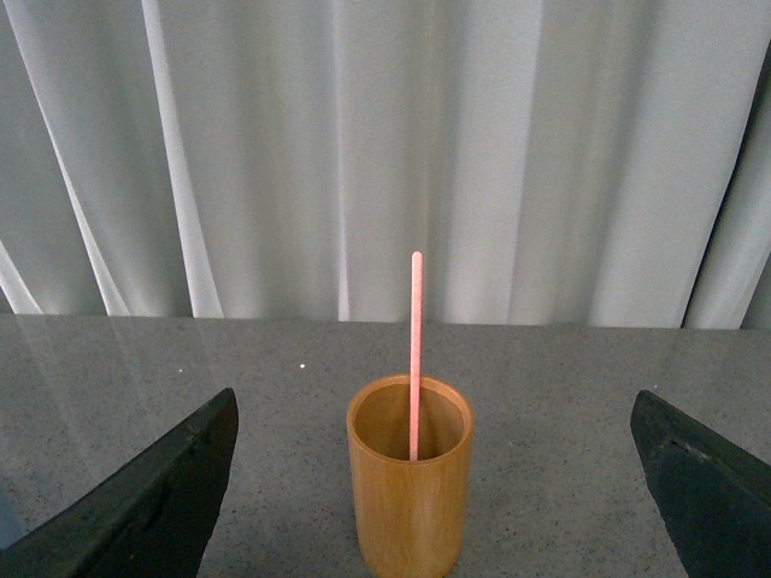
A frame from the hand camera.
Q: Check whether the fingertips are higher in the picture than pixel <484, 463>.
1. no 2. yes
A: 2.
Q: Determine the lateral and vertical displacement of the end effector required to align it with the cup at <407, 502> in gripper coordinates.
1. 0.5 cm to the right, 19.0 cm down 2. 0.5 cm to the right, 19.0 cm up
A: 1.
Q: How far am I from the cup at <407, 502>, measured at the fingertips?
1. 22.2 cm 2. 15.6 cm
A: 1.
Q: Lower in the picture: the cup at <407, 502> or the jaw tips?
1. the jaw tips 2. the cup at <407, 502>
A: 2.
